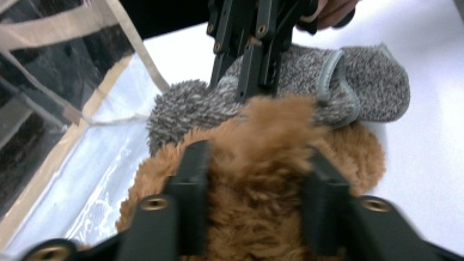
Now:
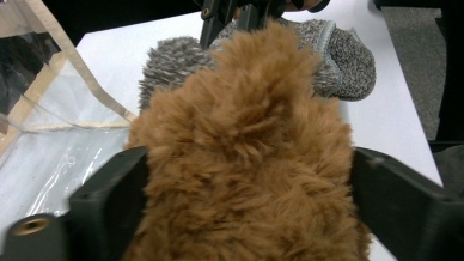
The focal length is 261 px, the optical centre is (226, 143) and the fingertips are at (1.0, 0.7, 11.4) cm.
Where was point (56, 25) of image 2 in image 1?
[130, 24]
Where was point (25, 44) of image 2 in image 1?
[102, 42]
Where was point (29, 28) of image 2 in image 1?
[106, 24]
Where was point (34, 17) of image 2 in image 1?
[112, 17]
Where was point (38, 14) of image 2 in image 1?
[116, 15]
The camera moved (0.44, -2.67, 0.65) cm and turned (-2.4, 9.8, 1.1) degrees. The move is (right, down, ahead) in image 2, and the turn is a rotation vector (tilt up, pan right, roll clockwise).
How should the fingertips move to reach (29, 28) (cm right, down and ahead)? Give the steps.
Same point in image 1: (106, 24)
Lens distortion: small
Without the rotation = (106, 24) rotated by (2.4, -9.8, -1.1) degrees = (40, 0)
Shift in y = 0 - 28 = -28 px
Pixels from centre = 0 - 143 = -143 px
Depth = (focal length * move down - pixels from centre * move ahead) / shift = (261 * (-2.67) - (-143) * 0.65) / (-28) = (-696.87 - (-92.95)) / (-28) = -603.92 / (-28) = 21.6 cm
Right of the camera ≈ -16.5 cm
Down from the camera ≈ -9.7 cm
From the fingertips = (right, down, depth) - fingertips = (-16.5, -9.7, 21.6) - (1.0, 0.7, 11.4) = (-17.5, -10.4, 10.2) cm
Between the fingers? no
